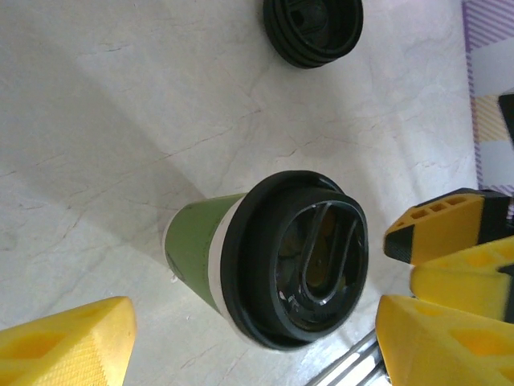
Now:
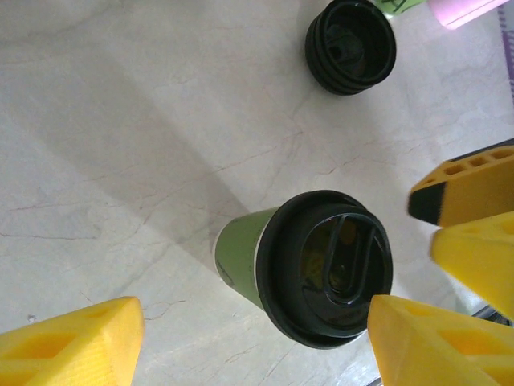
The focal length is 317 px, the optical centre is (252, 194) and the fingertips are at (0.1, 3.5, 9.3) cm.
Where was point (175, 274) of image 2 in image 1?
[117, 281]
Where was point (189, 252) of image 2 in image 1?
[132, 254]
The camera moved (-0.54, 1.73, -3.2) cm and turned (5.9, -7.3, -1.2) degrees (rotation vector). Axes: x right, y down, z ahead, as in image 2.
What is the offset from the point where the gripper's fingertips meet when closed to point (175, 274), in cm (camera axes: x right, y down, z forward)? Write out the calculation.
In image 1: (117, 281)
Lens distortion: small
With the camera's turn undone = (117, 281) rotated by (-5.9, 7.3, 1.2) degrees = (157, 310)
Parallax in y = 310 − 274 = 36 px
Pixels from centre = 310 − 194 = 116 px
Depth = (focal length × move down − pixels from centre × move ahead) / parallax = (317 × 1.73 − 116 × (-3.2)) / 36 = (548.41 − (-371.2)) / 36 = 919.61 / 36 = 25.5 cm
Right of the camera = (x − centre x) × depth / focal length = (175 − 252) × 25.5 / 317 = -6.2 cm
Down from the camera = (y − centre y) × depth / focal length = (274 − 194) × 25.5 / 317 = 6.4 cm
Offset = (right, down, depth) − fingertips = (-6.2, 6.4, 25.5) − (0.1, 3.5, 9.3) = (-6.3, 2.9, 16.2) cm
Would closing now pinch that exact spot? no
